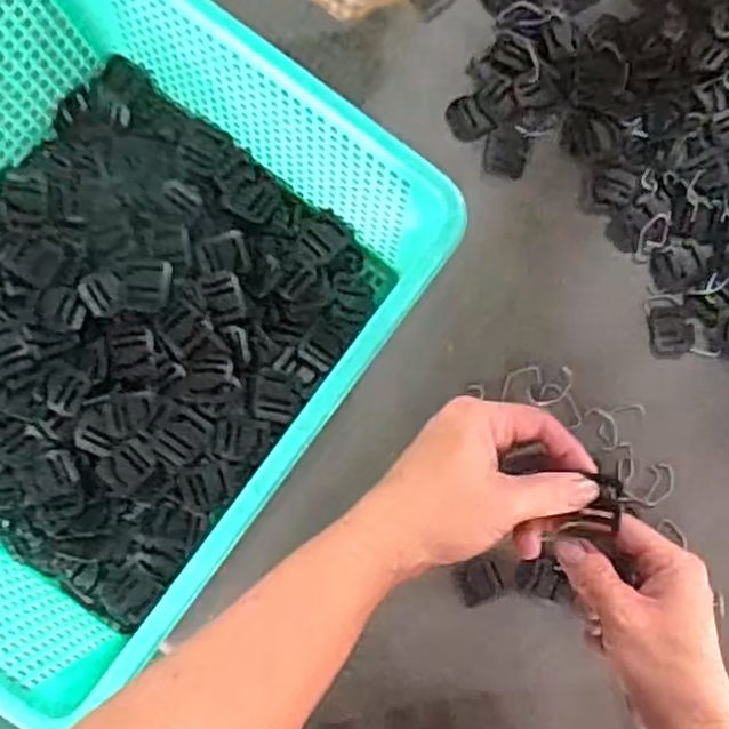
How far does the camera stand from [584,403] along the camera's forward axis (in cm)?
56.6

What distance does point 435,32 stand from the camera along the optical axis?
62.7 centimetres

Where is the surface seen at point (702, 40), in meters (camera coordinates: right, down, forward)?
(0.250, -0.233, 0.600)

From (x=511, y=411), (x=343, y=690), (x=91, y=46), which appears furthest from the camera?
(x=91, y=46)

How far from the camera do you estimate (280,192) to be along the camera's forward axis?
59.7 cm

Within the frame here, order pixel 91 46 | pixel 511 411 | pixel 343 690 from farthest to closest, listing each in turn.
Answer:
pixel 91 46, pixel 343 690, pixel 511 411

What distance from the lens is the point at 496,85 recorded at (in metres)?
0.61

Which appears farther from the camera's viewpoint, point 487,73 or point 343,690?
point 487,73

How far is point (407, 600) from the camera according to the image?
0.54m

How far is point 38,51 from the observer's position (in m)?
0.56

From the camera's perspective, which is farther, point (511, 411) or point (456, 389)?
point (456, 389)

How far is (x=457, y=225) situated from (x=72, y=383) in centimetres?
27.2

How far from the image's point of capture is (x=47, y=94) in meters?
0.58

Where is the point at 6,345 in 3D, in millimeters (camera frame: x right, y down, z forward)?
(-228, -7, 553)

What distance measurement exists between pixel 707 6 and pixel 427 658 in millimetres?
518

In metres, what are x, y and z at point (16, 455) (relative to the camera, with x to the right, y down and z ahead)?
(-0.226, 0.064, 0.553)

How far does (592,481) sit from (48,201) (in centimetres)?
40.5

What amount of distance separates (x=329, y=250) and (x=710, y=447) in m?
0.31

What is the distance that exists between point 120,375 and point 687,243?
408mm

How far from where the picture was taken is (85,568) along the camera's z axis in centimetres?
54.5

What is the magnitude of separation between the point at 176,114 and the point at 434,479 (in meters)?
0.36

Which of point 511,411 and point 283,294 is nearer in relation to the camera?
point 511,411

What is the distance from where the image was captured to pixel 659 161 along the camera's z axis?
58.9 centimetres
